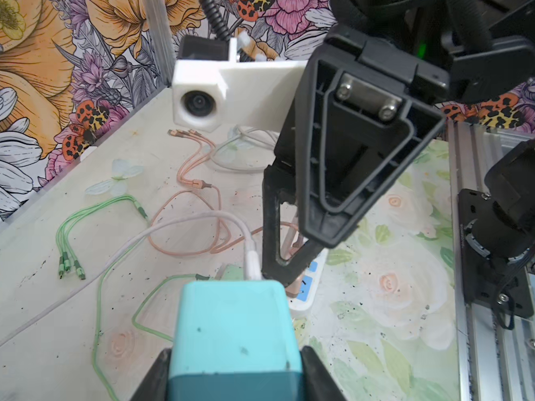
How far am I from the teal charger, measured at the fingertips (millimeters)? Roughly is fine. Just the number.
19
